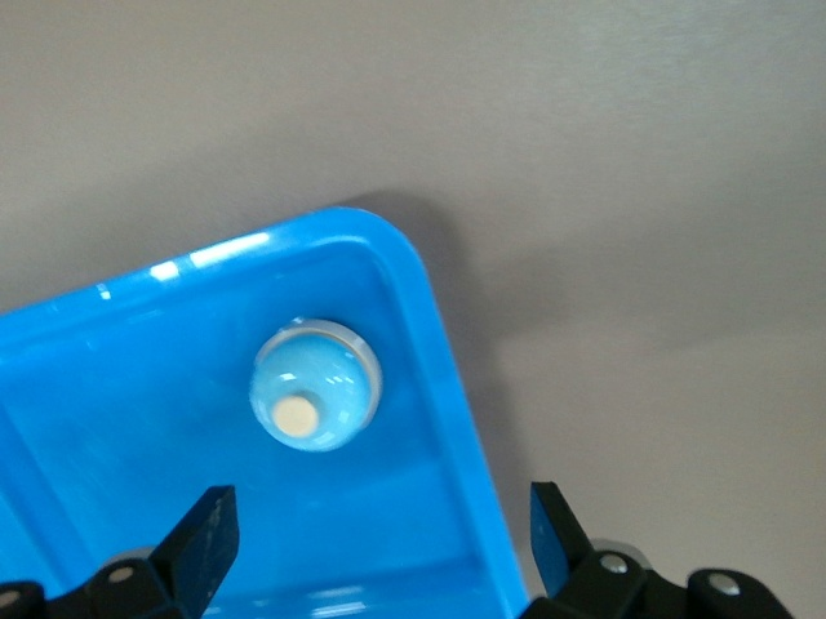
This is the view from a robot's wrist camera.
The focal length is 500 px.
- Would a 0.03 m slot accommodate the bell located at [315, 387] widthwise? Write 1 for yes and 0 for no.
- 0
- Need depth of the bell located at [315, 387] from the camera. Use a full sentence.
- The range from the camera to the bell located at [315, 387] is 22.5 cm.
